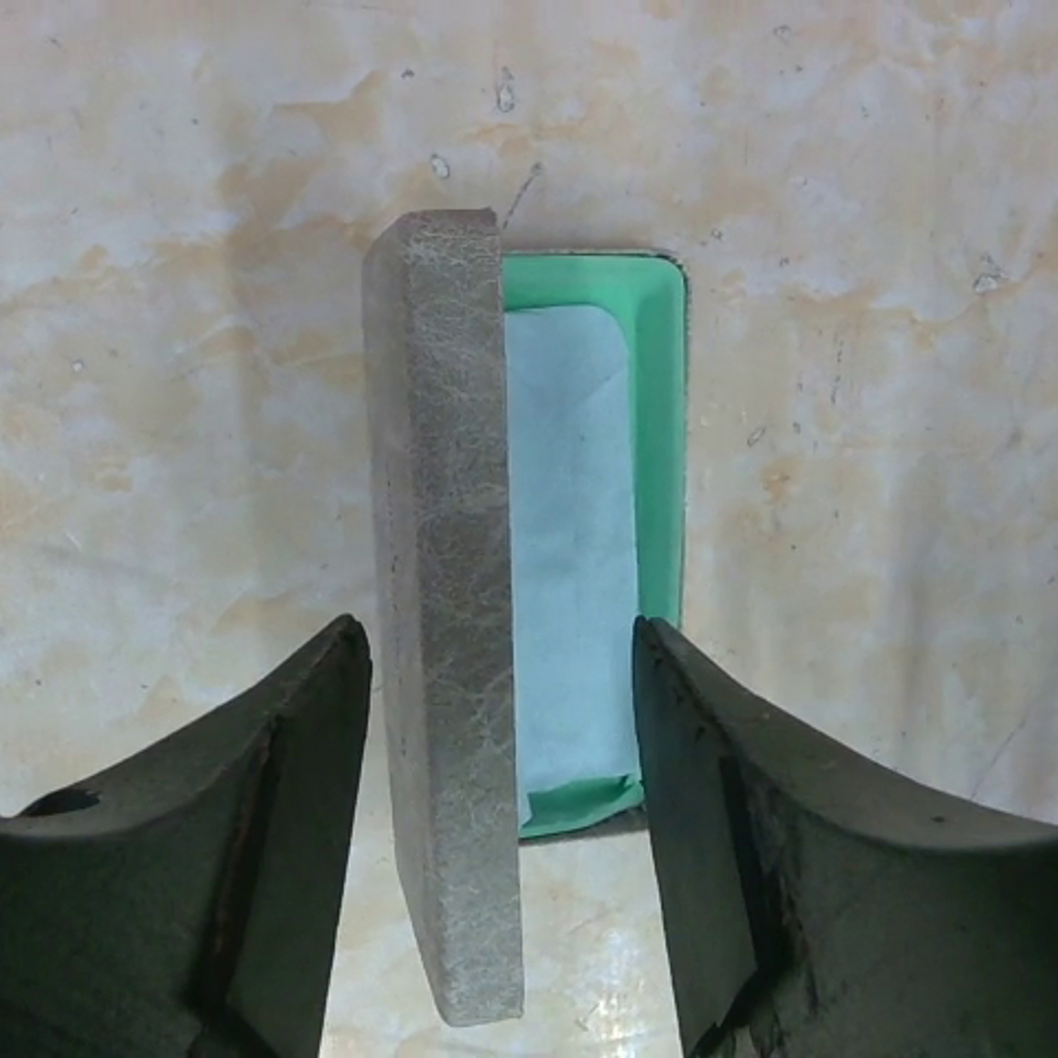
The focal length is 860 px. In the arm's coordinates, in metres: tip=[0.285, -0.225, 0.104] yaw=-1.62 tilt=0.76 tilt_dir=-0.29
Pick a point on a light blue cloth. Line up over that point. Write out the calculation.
Light blue cloth: pixel (565, 353)
Going straight down, the gripper lands at: (494, 632)
Offset right in the image ≈ 0.035 m
Offset up in the image ≈ 0.055 m
Image right, in the arm's axes = (cos(yaw), sin(yaw)) = (cos(-1.62), sin(-1.62)) = (-0.049, -0.999)
Image up, in the arm's axes = (-sin(yaw), cos(yaw)) = (0.999, -0.049)
Move = offset right * image right + offset up * image up = 0.035 * (-0.049, -0.999) + 0.055 * (0.999, -0.049) = (0.053, -0.038) m
Goal = tip + move = (0.285, -0.225) + (0.053, -0.038) = (0.338, -0.263) m
Distance to move = sqrt(0.053^2 + (-0.038)^2) = 0.065 m
Lined up before moving (within 0.02 m)? 0.065 >= 0.02, so no
